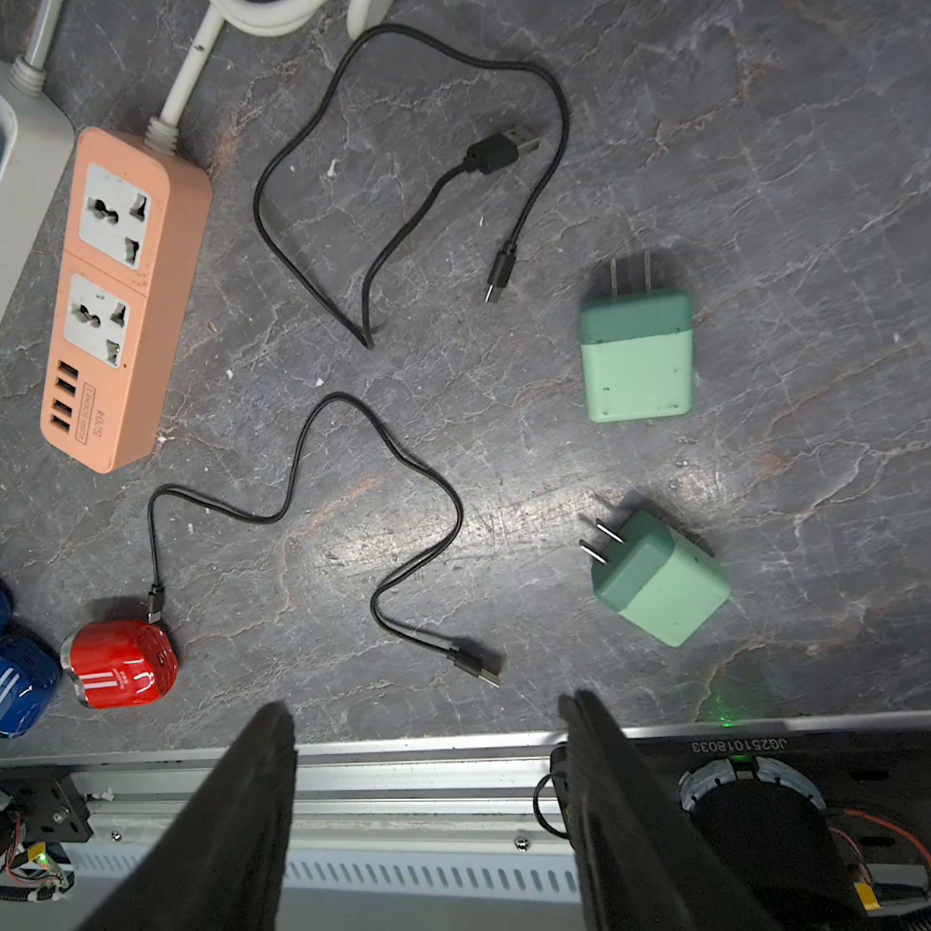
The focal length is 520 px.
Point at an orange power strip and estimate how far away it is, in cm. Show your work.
Pixel: (139, 195)
Edge pixels: (89, 467), (148, 149)
Apparent size = √((148 − 89)² + (467 − 149)²) = 323 px
Real size ≈ 15.8 cm
Distance from the camera = focal length × real size / apparent size = 520 × 15.8 / 323 = 25.4 cm
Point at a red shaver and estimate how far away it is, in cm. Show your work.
Pixel: (119, 661)
Edge pixels: (64, 668), (176, 658)
Apparent size = √((176 − 64)² + (668 − 658)²) = 112 px
Real size ≈ 7.0 cm
Distance from the camera = focal length × real size / apparent size = 520 × 7.0 / 112 = 32.5 cm
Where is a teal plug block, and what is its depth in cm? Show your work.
Pixel: (656, 576)
Edge pixels: (623, 616), (680, 535)
Apparent size = √((680 − 623)² + (616 − 535)²) = 99 px
Real size ≈ 4.4 cm
Distance from the camera = focal length × real size / apparent size = 520 × 4.4 / 99 = 23.1 cm
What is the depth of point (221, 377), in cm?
28.7
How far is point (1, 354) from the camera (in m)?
0.32
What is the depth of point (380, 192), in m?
0.24
